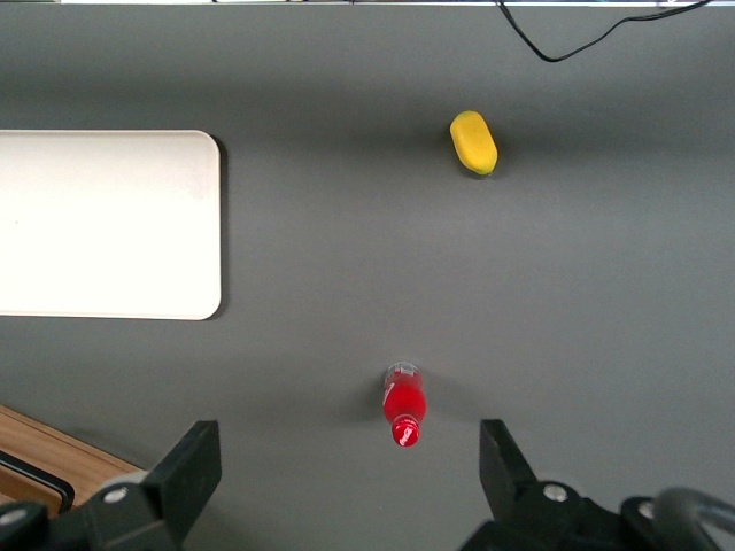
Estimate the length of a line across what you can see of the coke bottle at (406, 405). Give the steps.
Physical span ≈ 5.1 cm
Edges: (383, 405), (426, 405)
Span in the image = 426 − 383 = 43 px
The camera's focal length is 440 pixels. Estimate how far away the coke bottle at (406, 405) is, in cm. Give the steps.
Distance from the camera = focal length × physical span / span in the image = 440 × 5.1 / 43 = 52.2 cm
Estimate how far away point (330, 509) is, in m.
0.66
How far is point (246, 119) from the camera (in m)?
0.62
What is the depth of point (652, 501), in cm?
9.0
